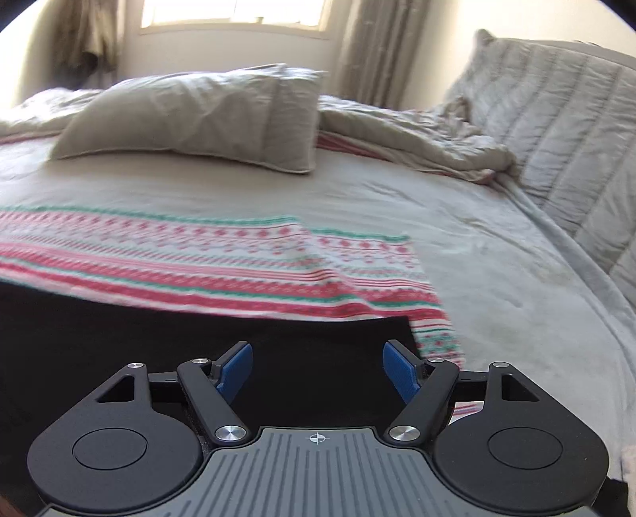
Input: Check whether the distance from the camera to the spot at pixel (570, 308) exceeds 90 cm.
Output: no
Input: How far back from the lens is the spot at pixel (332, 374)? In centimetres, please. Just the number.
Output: 23.8
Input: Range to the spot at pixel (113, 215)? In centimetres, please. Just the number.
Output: 33.6
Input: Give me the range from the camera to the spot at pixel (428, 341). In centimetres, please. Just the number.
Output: 28.3
